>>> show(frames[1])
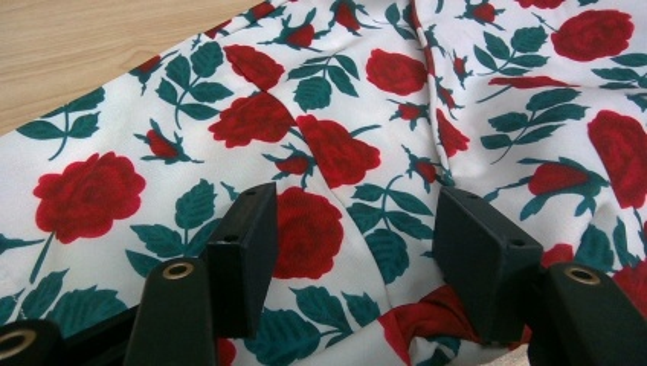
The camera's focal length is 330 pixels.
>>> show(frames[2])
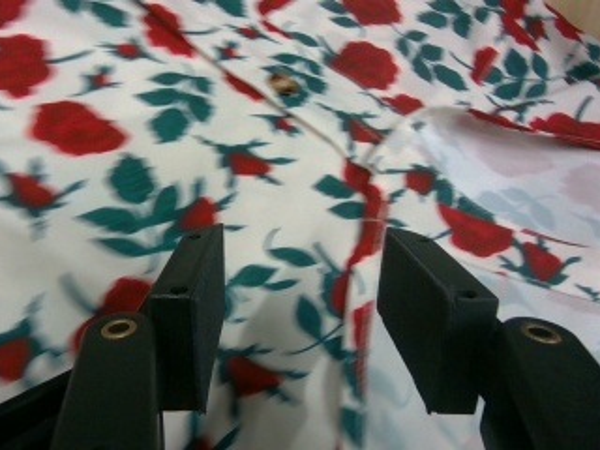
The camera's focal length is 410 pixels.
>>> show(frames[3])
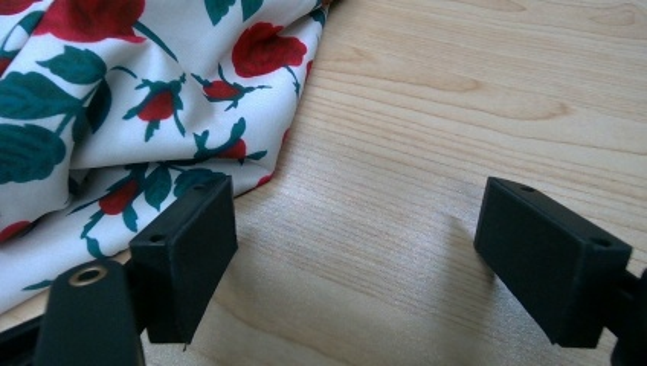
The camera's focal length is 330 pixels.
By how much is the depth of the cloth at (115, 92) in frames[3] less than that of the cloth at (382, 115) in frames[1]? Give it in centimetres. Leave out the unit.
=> 4.9
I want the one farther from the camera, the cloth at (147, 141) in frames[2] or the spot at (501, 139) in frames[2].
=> spot at (501, 139) in frames[2]
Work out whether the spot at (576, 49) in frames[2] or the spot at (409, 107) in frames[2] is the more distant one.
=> spot at (576, 49) in frames[2]
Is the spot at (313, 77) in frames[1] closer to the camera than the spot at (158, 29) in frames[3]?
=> no
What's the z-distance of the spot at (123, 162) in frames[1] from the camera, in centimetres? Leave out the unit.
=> 11.1
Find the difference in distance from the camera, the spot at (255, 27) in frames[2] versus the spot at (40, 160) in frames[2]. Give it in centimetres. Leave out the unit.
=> 5.9
